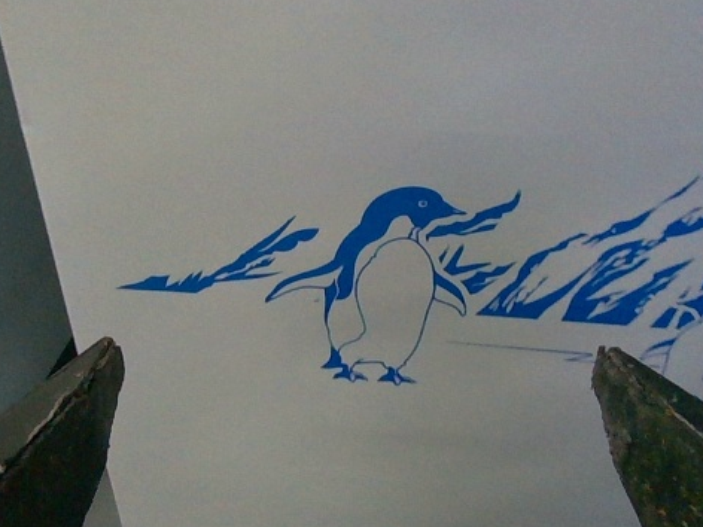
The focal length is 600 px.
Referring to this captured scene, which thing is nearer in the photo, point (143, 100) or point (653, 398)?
point (653, 398)

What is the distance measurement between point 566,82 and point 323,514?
284 millimetres

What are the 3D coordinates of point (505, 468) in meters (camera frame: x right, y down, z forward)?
(0.086, 0.115, 0.345)

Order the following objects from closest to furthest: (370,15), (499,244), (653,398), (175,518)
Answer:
(653,398)
(370,15)
(499,244)
(175,518)

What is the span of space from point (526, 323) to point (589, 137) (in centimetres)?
9.3

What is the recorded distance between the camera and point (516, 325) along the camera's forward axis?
0.293 m

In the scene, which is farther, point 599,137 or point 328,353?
point 328,353

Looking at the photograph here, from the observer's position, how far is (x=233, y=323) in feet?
0.975

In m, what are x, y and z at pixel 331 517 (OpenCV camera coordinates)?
(-0.013, 0.157, 0.374)

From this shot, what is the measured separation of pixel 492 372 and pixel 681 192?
11.9 cm

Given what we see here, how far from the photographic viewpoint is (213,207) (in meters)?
0.265

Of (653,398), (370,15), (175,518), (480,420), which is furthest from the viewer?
(175,518)

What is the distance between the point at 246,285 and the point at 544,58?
0.535 feet

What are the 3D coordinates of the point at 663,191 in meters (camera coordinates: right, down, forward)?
(0.131, -0.031, 0.259)

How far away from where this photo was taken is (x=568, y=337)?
296 mm

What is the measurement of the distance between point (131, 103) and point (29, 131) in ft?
0.171

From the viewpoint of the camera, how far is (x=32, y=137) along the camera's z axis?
0.251 metres

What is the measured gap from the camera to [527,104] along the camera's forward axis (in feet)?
0.782

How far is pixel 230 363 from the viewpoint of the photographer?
0.312 metres

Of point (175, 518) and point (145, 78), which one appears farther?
point (175, 518)

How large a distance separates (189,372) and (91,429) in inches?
9.42

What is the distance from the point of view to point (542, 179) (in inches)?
10.05

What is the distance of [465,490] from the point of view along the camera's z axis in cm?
35.6
